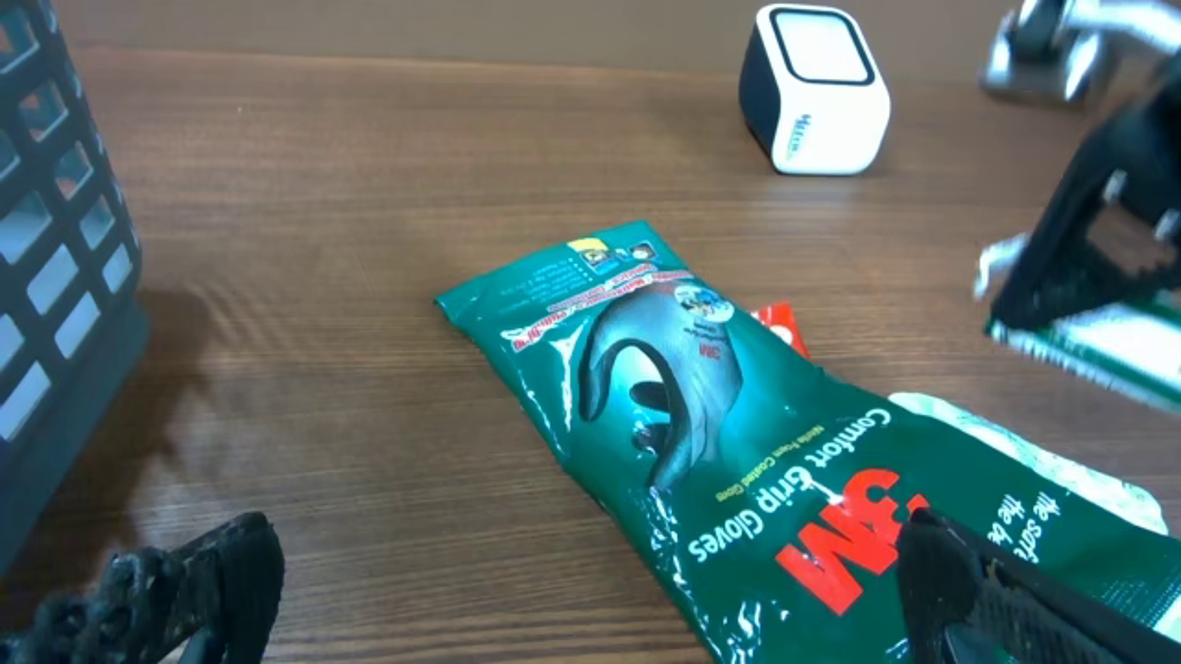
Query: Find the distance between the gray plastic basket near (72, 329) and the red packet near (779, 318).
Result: 31.4cm.
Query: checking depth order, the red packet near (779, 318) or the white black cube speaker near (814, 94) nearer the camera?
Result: The red packet.
